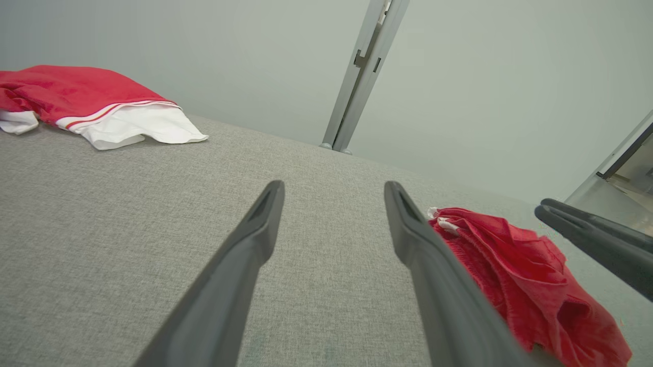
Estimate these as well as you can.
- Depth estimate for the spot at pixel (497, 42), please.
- About 23.8 inches
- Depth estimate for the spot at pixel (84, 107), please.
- About 11.1 inches
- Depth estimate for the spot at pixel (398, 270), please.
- About 9.2 inches
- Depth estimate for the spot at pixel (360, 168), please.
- About 15.3 inches
